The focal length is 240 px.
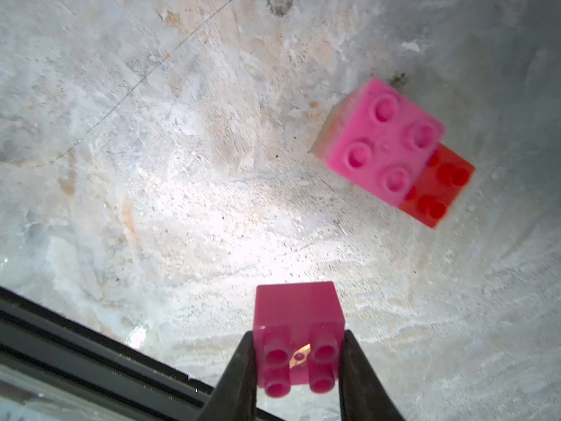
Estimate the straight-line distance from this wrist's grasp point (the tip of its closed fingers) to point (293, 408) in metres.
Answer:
0.168

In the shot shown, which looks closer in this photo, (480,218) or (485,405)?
(480,218)

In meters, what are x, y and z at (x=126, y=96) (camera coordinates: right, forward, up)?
(-0.094, 0.150, 0.065)

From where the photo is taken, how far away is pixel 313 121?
0.150 meters

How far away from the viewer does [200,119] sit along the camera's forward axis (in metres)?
0.152

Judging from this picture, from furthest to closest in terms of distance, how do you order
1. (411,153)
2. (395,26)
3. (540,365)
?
(540,365) > (395,26) > (411,153)

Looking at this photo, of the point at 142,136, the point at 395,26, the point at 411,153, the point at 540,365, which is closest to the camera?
the point at 411,153

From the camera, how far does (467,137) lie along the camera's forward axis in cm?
14.8

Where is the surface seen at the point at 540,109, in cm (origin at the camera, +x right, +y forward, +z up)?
(16.9, 14.2, 6.1)

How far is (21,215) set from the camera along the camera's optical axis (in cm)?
17.4

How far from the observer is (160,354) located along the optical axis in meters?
0.202

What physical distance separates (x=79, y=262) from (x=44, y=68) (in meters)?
0.119

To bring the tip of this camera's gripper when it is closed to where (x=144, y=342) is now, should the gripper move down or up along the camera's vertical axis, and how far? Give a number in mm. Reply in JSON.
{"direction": "down", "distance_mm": 50}

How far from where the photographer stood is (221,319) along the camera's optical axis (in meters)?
0.192

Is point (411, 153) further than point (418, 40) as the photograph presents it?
No

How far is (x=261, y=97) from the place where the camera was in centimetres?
14.7

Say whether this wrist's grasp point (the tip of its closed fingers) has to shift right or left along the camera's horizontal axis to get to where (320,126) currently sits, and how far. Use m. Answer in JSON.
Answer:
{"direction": "right", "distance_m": 0.020}

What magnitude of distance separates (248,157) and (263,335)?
106mm

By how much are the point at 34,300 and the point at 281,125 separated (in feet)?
0.727

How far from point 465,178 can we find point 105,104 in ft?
0.663

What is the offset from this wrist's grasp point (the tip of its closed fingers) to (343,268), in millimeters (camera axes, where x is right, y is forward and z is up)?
(41, 81, 9)

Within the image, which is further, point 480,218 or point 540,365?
point 540,365

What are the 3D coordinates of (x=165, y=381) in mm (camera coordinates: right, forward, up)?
(-96, 207, -134)

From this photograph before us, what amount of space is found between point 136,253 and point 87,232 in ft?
0.115

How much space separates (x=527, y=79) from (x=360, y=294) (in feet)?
0.566

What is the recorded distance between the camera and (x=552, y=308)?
0.590ft

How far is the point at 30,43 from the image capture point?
0.144 metres
